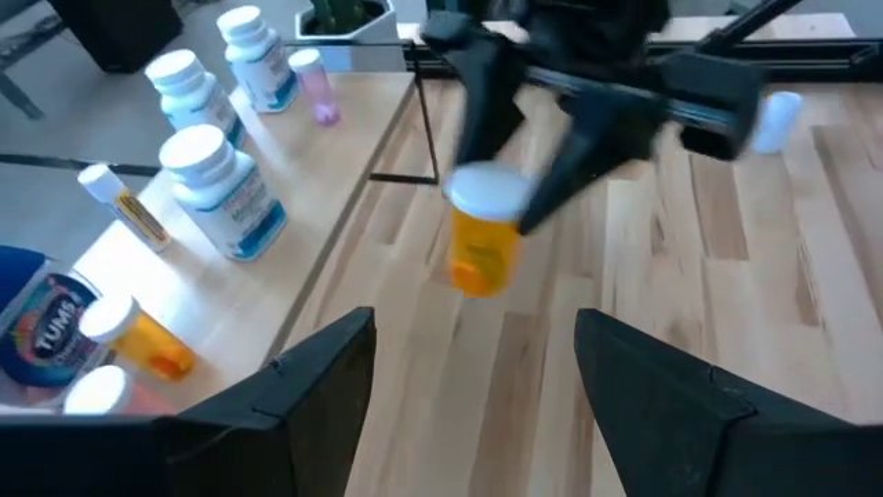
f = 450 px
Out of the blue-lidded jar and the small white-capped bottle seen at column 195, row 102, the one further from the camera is the small white-capped bottle.
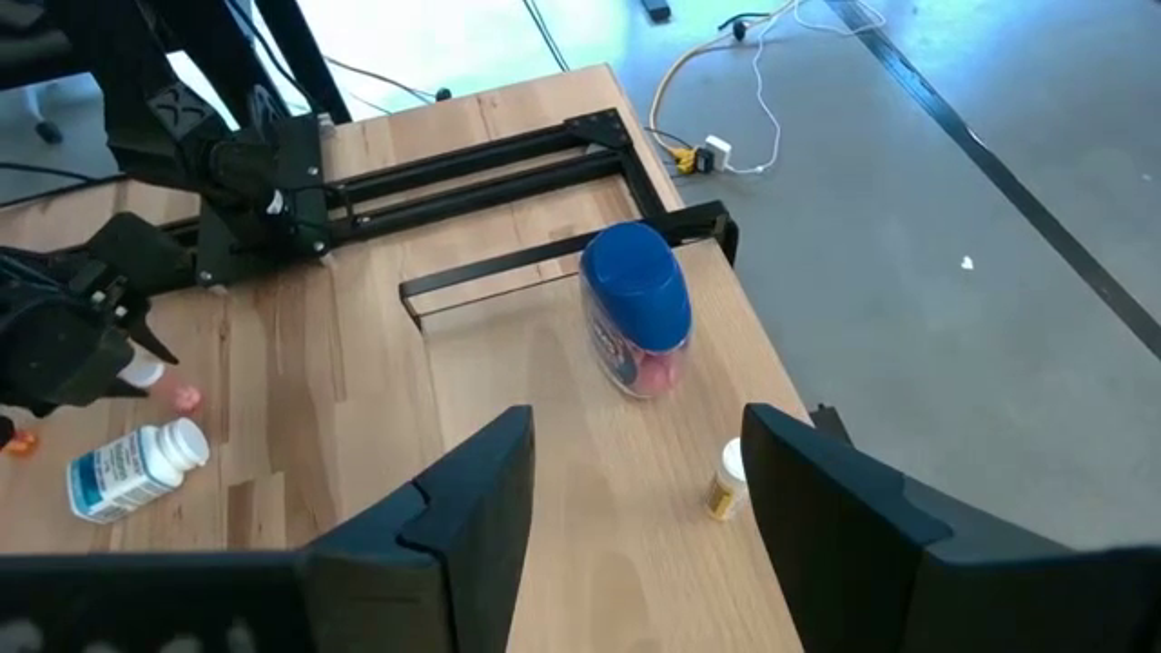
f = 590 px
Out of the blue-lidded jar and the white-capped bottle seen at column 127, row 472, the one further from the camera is the white-capped bottle.
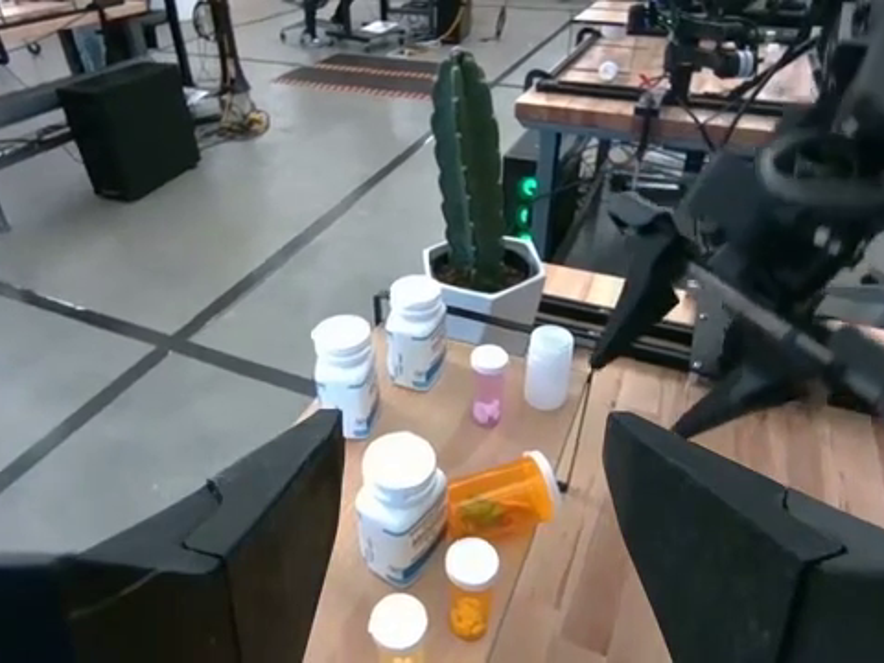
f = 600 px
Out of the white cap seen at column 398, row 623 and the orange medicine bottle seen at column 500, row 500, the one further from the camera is the orange medicine bottle.
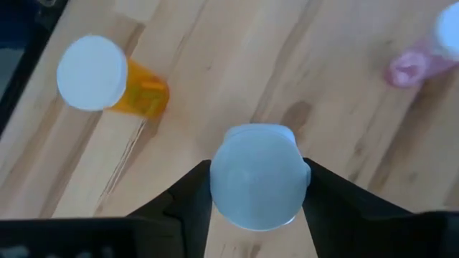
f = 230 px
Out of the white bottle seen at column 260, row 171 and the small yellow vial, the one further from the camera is the small yellow vial.
